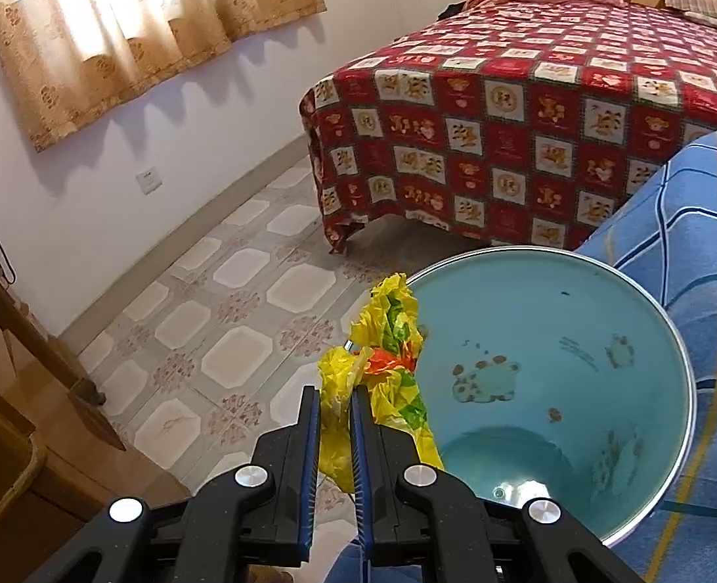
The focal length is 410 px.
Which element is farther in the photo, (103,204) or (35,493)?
(103,204)

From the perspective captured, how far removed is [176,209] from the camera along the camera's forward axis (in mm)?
1532

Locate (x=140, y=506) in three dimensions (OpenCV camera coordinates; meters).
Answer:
(-0.040, 0.040, 0.060)

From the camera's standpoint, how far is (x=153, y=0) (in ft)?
3.434

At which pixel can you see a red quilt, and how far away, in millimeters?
(563, 130), 645 millimeters

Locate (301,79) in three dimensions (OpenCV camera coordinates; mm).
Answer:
(-280, -1086, 1864)

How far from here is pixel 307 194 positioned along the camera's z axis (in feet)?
5.532

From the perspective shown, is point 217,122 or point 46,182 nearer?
point 46,182

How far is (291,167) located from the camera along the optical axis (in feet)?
6.349

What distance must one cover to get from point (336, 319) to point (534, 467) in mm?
810

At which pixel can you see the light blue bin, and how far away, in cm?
(549, 393), 34.3 cm

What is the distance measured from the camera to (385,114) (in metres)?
0.869

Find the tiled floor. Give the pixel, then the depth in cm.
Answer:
(228, 327), 119.9 cm

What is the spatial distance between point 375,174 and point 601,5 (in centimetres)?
162.0

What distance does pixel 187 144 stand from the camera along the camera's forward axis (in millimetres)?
1479

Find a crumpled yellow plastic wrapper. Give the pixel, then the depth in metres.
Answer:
(385,353), 0.143 metres

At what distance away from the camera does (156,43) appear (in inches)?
44.72

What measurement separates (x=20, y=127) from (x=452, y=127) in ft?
4.294

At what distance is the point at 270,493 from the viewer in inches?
2.83

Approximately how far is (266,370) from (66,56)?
121.6 centimetres

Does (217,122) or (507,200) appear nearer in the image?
(507,200)
